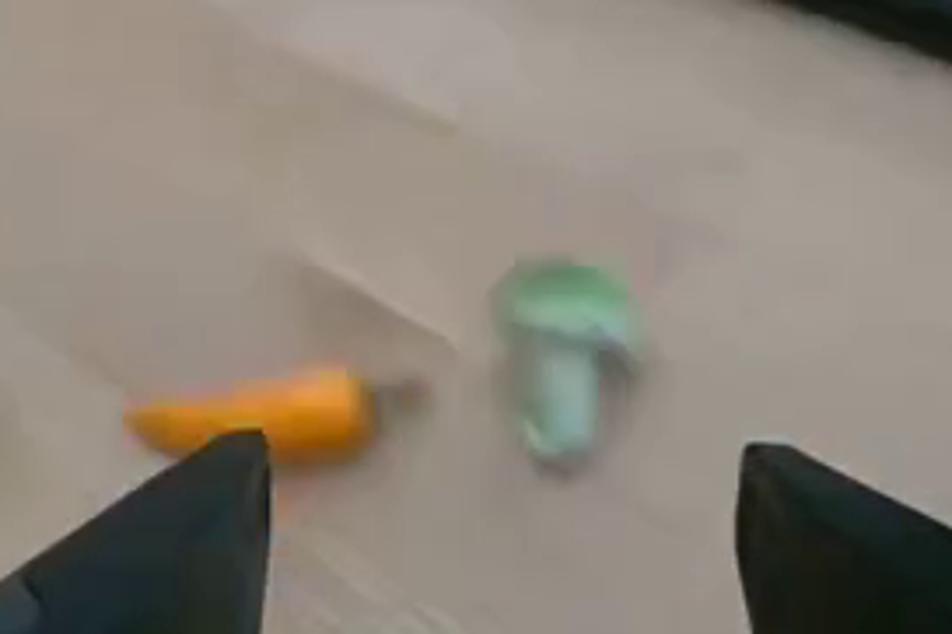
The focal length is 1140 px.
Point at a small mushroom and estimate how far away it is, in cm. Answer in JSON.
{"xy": [561, 299], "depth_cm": 23.9}
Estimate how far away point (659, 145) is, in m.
0.253
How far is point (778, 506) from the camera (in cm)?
9.5
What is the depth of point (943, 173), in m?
0.235
